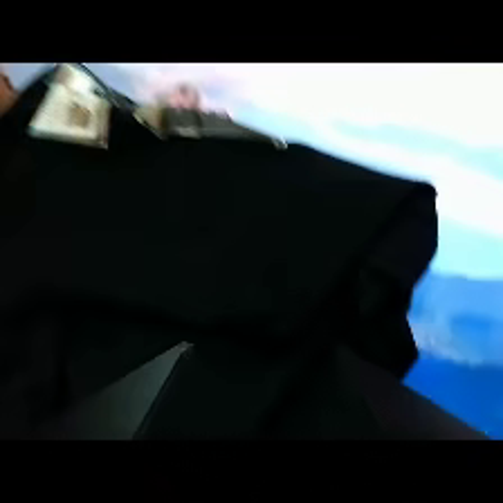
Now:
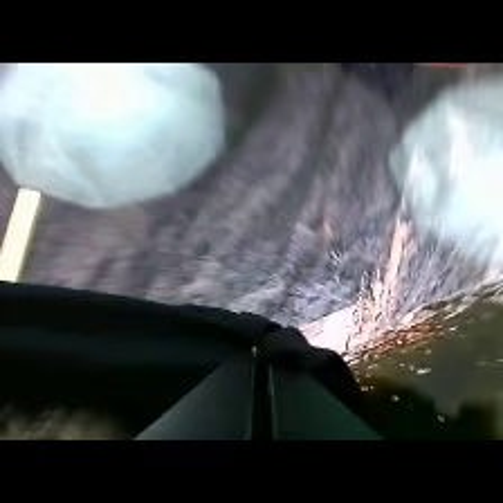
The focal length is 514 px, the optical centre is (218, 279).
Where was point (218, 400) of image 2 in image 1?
on the gripper
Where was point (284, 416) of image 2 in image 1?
on the gripper
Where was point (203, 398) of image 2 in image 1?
on the gripper
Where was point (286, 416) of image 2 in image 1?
on the gripper
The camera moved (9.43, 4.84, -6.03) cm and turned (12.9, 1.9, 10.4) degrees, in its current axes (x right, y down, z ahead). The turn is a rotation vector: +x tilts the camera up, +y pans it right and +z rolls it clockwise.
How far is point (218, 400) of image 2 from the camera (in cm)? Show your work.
Same point in image 1: it moves with the camera, so can't triangulate
Depth: about 12.0 cm
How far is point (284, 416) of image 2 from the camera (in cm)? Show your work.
Same point in image 1: it moves with the camera, so can't triangulate
Depth: about 11.4 cm
